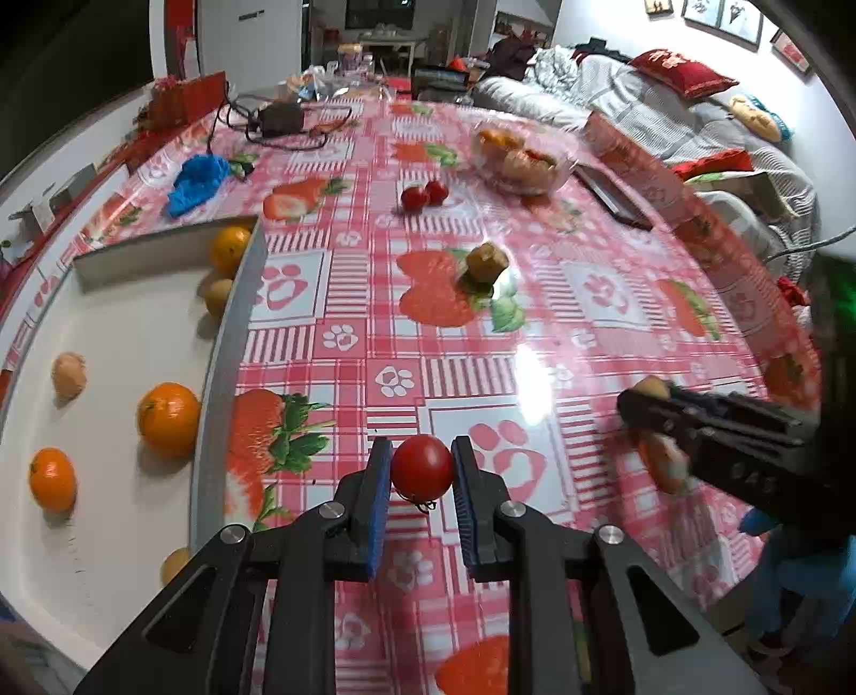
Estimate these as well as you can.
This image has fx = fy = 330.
Not the length, the width: how wide is the red cherry tomato seen at (x=422, y=468)? Reply in plain English.

The red cherry tomato seen at (x=422, y=468) measures 22 mm across.

Compare the depth of the white tray seen at (x=225, y=341) and the red cherry tomato seen at (x=422, y=468). Which is farther? Reply in plain English.

In terms of distance to the camera, between the white tray seen at (x=225, y=341) and the red cherry tomato seen at (x=422, y=468) the larger belongs to the white tray.

